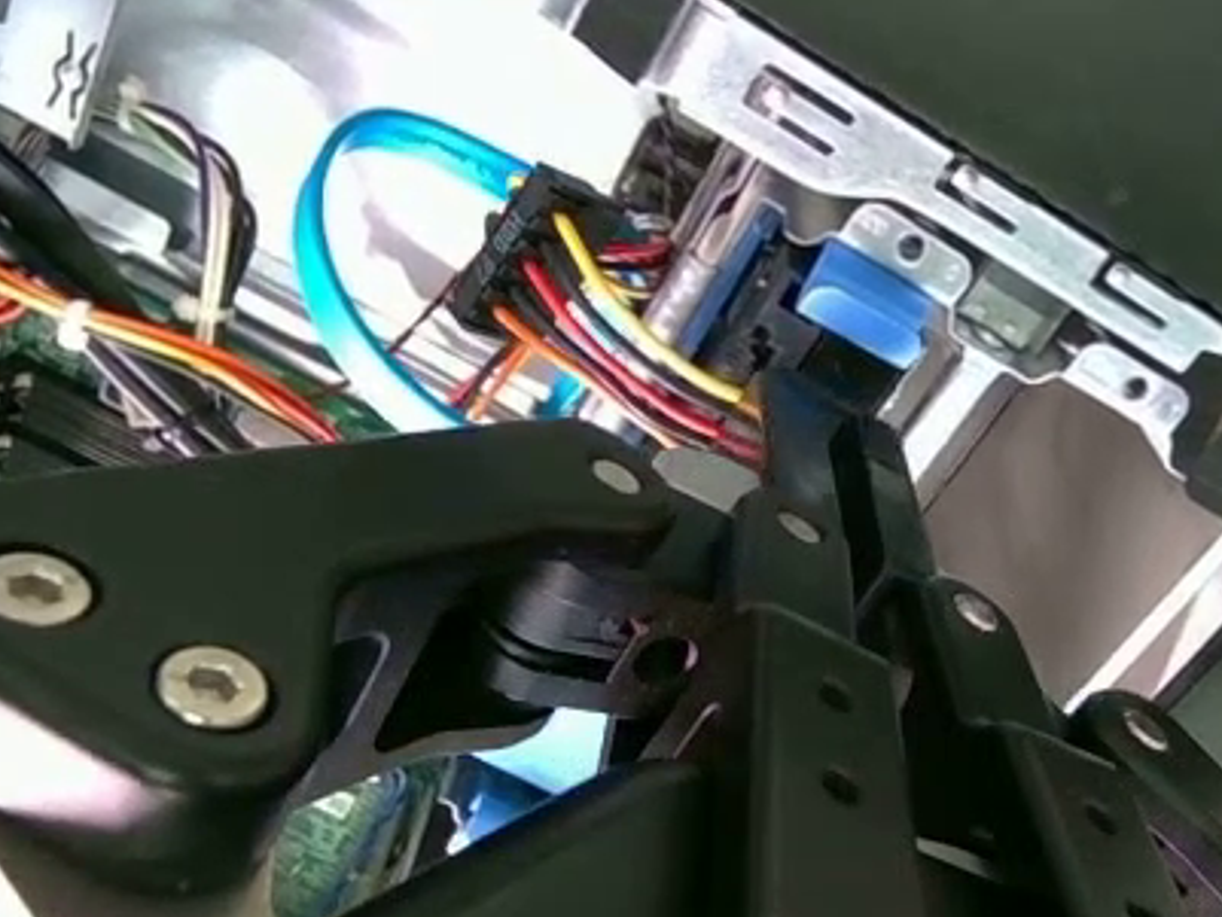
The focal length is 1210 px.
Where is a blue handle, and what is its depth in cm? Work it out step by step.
Location: (863, 303)
Edges: (809, 272), (924, 336)
Apparent span = sqrt((924 - 809)**2 + (336 - 272)**2) = 132 px
Real span ~ 1.7 cm
Distance from the camera = focal length * real span / apparent span = 1210 * 1.7 / 132 = 15.6 cm
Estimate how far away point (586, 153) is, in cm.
30.0
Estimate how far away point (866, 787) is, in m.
0.085
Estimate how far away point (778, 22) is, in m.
0.126
